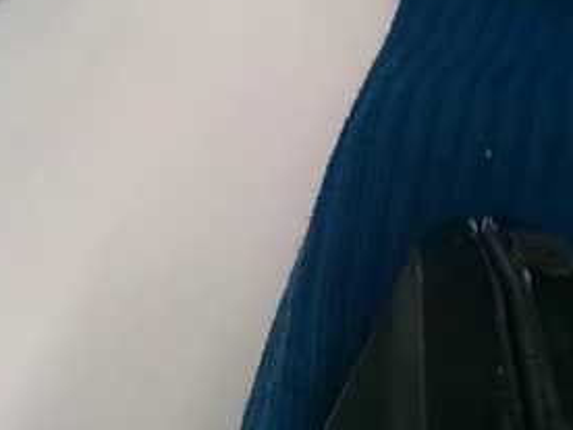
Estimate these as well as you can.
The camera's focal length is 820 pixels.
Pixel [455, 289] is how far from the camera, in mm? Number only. 71
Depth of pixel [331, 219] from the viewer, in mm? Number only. 93
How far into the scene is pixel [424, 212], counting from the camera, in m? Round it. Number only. 0.09
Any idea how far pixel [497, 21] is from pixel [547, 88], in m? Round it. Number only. 0.01
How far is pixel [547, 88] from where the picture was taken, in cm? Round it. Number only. 10
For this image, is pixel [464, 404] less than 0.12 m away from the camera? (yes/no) yes
